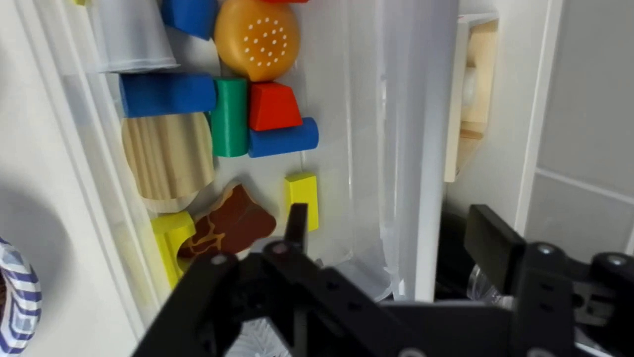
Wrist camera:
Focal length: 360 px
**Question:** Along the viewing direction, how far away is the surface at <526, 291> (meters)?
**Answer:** Approx. 0.092 meters.

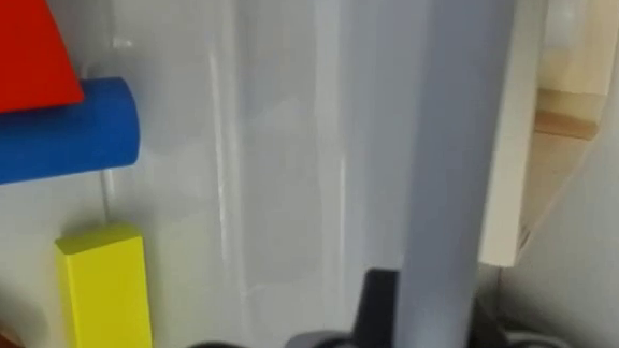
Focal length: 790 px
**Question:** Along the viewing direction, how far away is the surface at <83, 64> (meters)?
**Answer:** Approx. 0.264 meters.

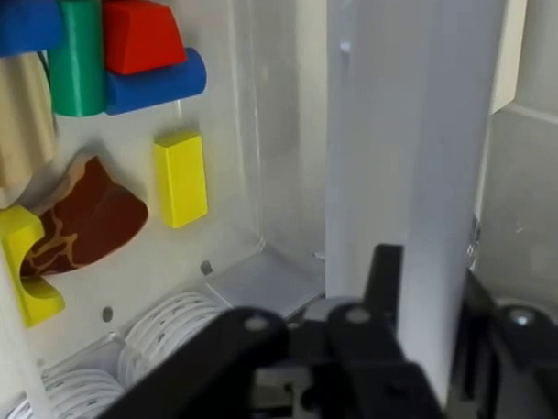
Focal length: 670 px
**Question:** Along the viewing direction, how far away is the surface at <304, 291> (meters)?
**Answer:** Approx. 0.549 meters.

